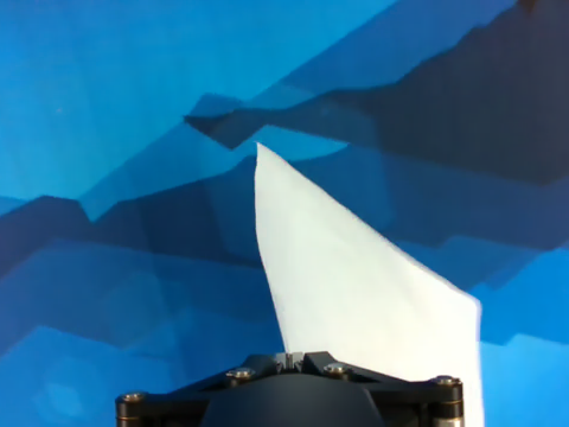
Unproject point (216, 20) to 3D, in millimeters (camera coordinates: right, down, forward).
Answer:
(-60, -170, 479)

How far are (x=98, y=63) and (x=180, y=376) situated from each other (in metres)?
0.30

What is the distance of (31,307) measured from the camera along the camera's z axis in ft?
1.68

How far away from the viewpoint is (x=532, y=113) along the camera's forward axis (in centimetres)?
51.5

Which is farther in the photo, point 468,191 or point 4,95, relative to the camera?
point 468,191

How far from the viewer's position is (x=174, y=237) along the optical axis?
51.0 cm

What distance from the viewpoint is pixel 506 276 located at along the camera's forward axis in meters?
0.54

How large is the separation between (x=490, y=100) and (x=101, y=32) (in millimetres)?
361

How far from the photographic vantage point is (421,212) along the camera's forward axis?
20.65 inches

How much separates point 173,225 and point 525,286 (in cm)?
36.0

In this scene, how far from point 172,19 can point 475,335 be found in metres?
0.43

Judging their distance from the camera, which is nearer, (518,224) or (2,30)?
(2,30)

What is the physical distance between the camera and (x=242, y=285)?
1.716ft

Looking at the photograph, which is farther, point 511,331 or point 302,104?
point 511,331

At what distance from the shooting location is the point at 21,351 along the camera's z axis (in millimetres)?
517

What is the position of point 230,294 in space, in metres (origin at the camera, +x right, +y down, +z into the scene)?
(-0.053, 0.080, 0.524)

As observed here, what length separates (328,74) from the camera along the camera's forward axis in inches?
19.46

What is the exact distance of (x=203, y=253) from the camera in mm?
515

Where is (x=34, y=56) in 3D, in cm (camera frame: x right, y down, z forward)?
(-21.6, -13.6, 47.3)

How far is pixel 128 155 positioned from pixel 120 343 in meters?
0.18

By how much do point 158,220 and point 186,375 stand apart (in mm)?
159
